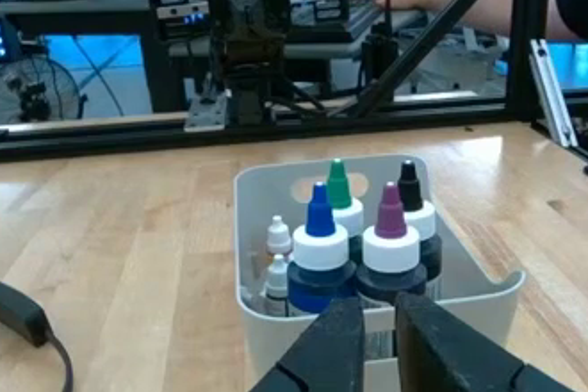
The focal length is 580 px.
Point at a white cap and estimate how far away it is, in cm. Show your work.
Pixel: (321, 253)
Opposite edges: (294, 247), (348, 247)
Size in the image = 348 - 294 = 54 px
Actual size ~ 2.5 cm
Depth = focal length * actual size / size in the image = 580 * 2.5 / 54 = 26.9 cm
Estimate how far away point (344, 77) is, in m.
1.014
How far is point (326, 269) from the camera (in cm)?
27.1
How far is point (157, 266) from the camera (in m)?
0.463
